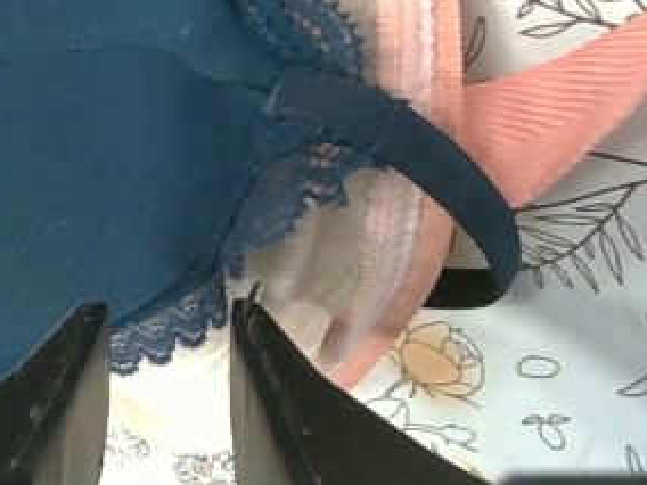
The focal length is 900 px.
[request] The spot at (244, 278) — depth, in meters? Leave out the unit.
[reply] 0.160
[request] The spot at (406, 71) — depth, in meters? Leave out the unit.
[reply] 0.131
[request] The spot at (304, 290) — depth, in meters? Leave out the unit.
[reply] 0.157
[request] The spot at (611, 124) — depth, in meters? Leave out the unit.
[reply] 0.127
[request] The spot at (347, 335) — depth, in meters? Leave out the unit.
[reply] 0.155
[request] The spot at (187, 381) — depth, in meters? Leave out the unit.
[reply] 0.192
